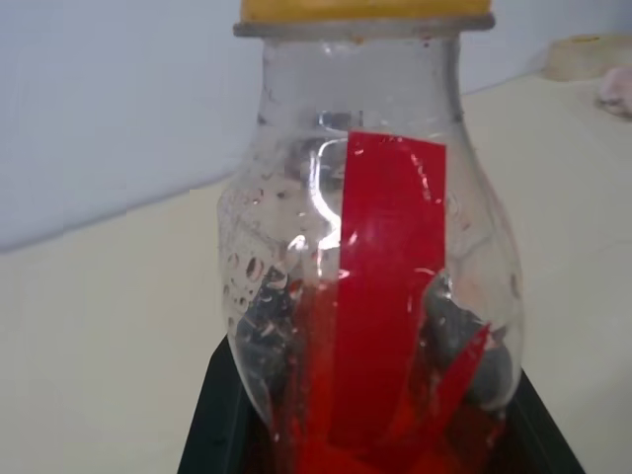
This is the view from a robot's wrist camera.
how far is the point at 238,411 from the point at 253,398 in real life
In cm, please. 0.4 centimeters
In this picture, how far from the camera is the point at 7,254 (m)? 0.507 meters
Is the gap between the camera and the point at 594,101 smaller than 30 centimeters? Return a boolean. false
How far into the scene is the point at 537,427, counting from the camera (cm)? 6.4 centimeters
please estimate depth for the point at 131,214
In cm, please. 54.1 centimeters
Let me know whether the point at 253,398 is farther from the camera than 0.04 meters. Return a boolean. true
